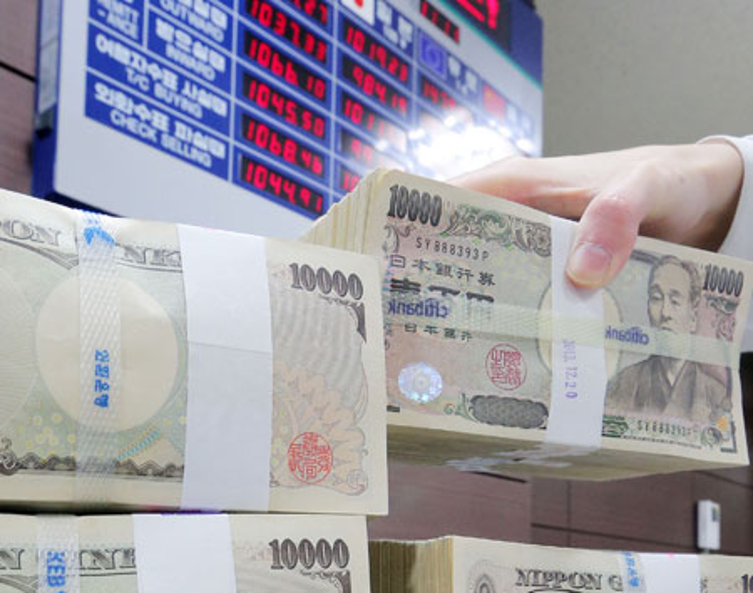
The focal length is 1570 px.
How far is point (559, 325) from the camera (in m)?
0.499
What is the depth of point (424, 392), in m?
0.476
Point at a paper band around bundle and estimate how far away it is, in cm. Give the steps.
Pixel: (96, 355)
Opposite edges: (96, 500), (99, 215)
Apparent span = √((99 − 96)² + (500 − 215)²) = 285 px
True span ≈ 7.6 cm
Distance from the camera = focal length × true span ÷ apparent span = 1570 × 7.6 ÷ 285 = 41.9 cm
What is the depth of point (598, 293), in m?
0.507
